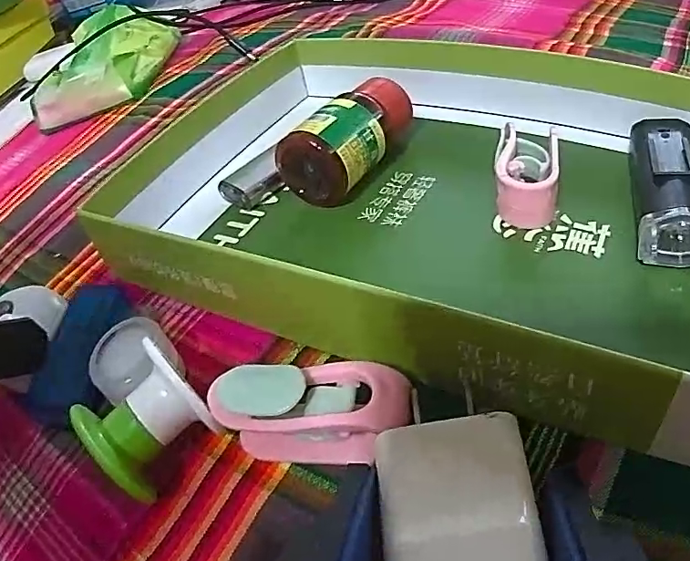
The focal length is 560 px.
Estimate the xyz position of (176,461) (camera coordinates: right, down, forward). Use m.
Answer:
(-0.050, 0.049, 0.150)

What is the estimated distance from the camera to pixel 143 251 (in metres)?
0.182

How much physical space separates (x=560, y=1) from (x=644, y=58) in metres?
0.133

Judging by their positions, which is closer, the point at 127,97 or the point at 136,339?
the point at 136,339

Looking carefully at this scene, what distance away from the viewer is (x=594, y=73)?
0.656 feet

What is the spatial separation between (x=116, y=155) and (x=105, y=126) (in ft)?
0.200

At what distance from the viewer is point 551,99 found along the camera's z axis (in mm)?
218

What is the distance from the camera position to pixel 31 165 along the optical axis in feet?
1.148

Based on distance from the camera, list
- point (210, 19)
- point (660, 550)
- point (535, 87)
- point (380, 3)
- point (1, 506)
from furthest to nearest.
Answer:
point (210, 19), point (380, 3), point (535, 87), point (1, 506), point (660, 550)

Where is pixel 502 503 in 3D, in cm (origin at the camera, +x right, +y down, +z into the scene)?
(3.0, 4.3, 10.0)

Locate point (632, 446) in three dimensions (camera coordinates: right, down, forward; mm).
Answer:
(68, 39, 117)

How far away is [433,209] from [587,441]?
103 mm

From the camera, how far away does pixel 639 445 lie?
4.56 inches

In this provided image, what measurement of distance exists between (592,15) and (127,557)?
40.6 centimetres

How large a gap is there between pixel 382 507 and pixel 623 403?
5.7cm

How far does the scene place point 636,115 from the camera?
19.9 cm

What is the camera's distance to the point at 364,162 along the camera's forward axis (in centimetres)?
20.5

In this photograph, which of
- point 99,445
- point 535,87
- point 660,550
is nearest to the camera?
point 660,550

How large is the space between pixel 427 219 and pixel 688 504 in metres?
0.127

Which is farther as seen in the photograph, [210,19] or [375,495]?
[210,19]

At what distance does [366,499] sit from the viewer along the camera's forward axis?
0.103 meters

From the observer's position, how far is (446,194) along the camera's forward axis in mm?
204

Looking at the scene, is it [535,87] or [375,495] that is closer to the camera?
[375,495]
